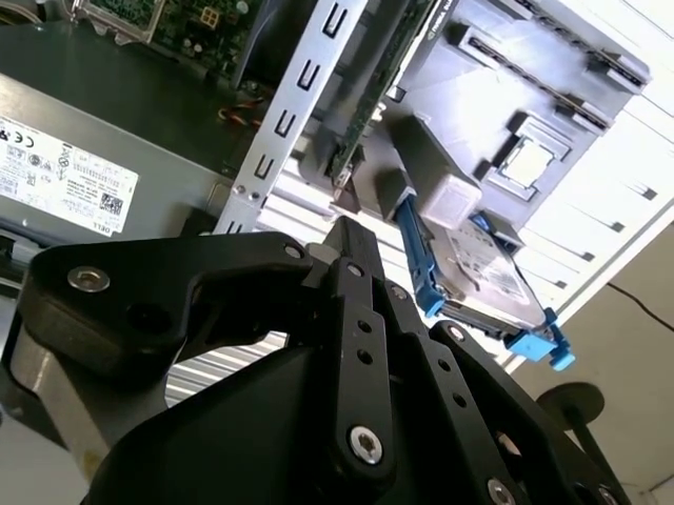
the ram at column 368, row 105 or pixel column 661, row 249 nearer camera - the ram at column 368, row 105
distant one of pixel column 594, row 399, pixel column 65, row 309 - pixel column 594, row 399
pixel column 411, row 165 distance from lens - 0.293 m
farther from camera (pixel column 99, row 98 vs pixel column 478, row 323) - pixel column 478, row 323
